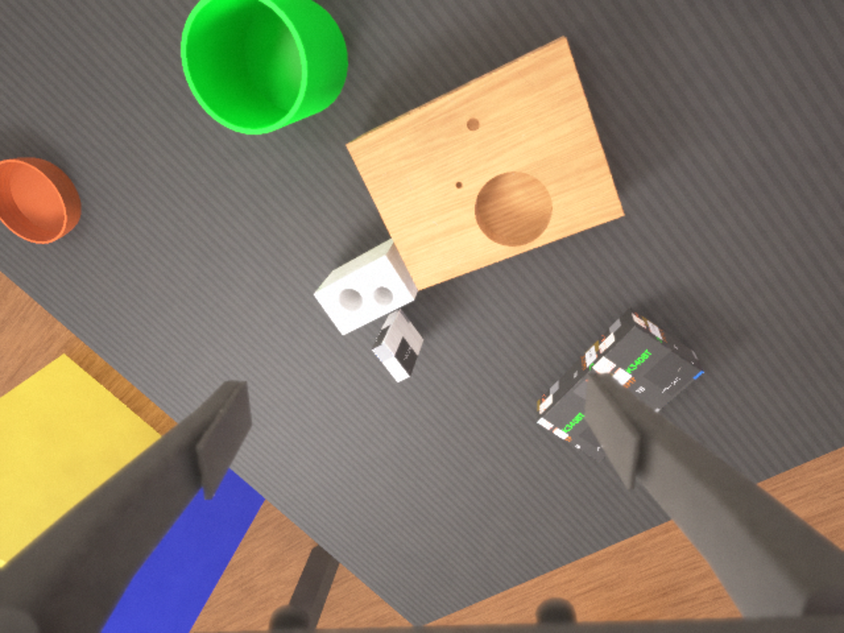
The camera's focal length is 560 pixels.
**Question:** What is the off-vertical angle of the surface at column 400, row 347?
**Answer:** 0°

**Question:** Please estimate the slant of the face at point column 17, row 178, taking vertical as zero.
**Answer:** 89°

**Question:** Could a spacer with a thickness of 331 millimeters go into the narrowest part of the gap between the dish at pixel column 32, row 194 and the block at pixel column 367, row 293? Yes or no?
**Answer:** no

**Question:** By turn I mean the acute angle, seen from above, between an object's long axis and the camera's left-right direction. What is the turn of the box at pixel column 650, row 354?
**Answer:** 58°

